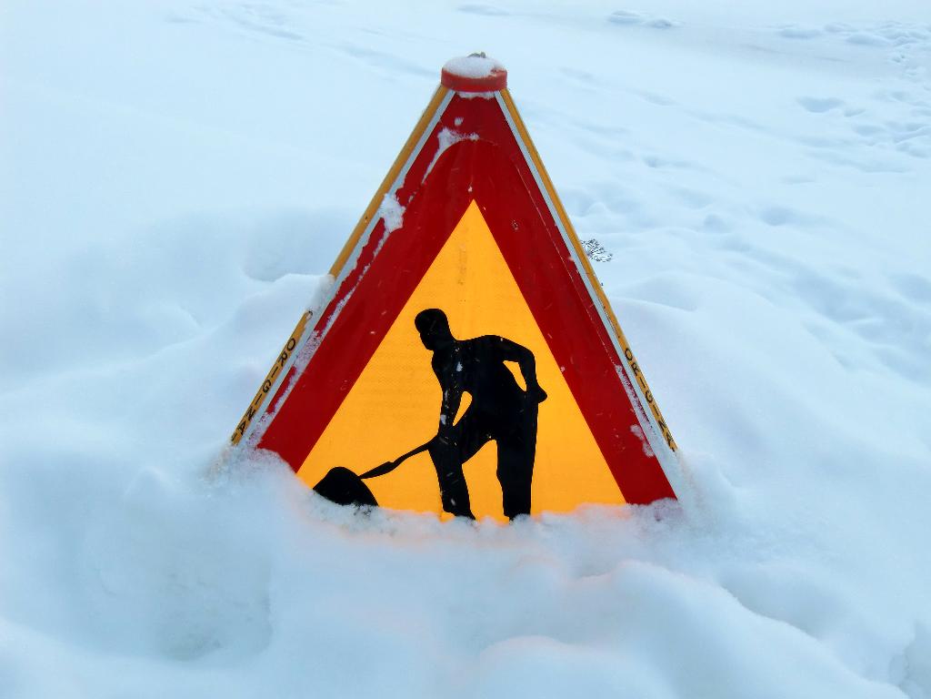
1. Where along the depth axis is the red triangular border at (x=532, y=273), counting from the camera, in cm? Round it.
164
